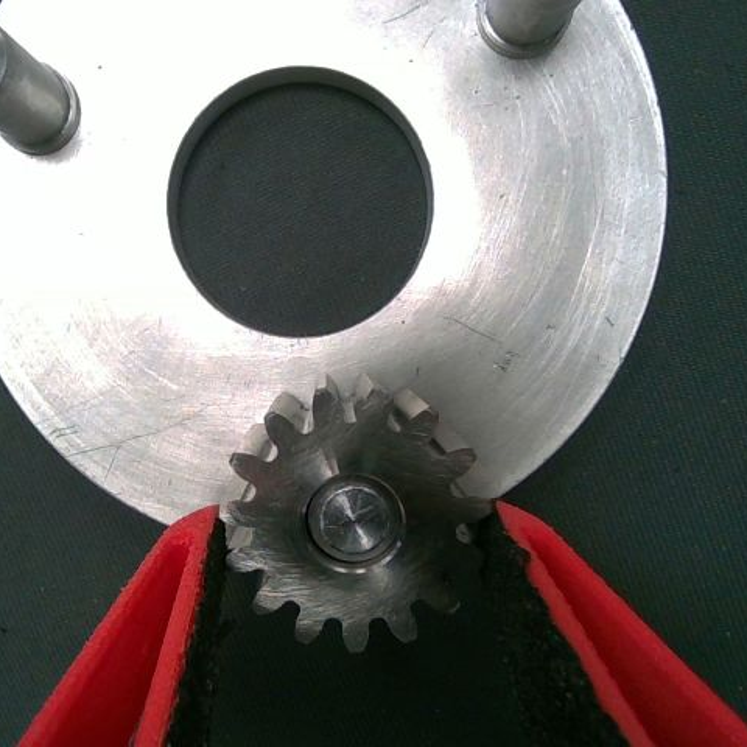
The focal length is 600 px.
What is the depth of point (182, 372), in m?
0.118
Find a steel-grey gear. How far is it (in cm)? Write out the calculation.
Position in the image: (357, 522)
Edges: (308, 640), (390, 396)
Size in the image = sqrt((390 - 308)**2 + (640 - 396)**2) = 257 px
Actual size ~ 4.0 cm
Depth = focal length * actual size / size in the image = 600 * 4.0 / 257 = 9.3 cm
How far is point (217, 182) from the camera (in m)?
0.119
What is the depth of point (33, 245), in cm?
11.7
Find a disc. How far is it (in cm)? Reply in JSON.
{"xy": [543, 296], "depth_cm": 11.2}
